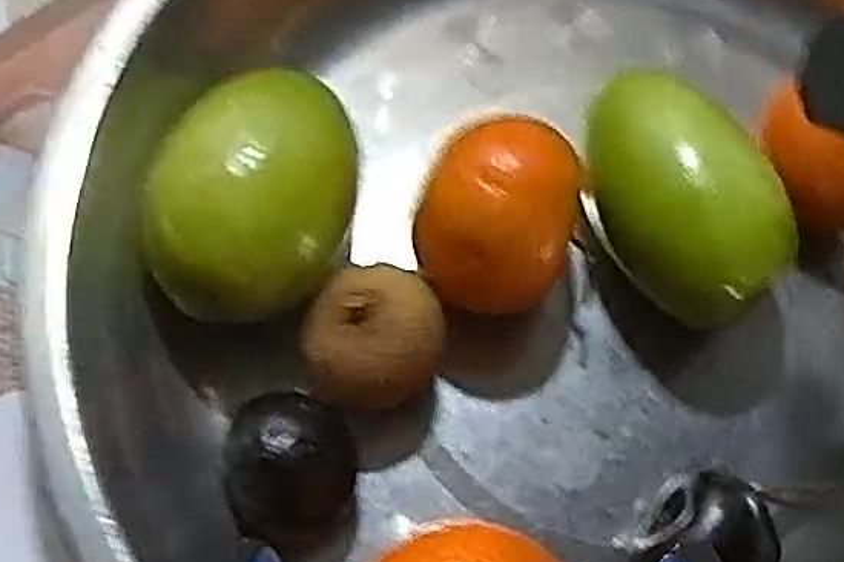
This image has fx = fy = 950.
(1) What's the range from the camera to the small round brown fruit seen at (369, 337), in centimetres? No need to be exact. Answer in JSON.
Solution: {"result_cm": 16}
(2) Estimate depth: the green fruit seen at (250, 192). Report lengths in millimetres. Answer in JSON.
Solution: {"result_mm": 159}
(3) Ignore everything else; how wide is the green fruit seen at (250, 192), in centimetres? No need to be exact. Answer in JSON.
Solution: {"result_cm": 4}
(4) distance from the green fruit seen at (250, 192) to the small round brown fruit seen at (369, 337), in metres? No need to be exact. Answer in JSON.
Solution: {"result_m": 0.03}
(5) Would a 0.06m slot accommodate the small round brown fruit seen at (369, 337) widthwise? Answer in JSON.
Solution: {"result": true}
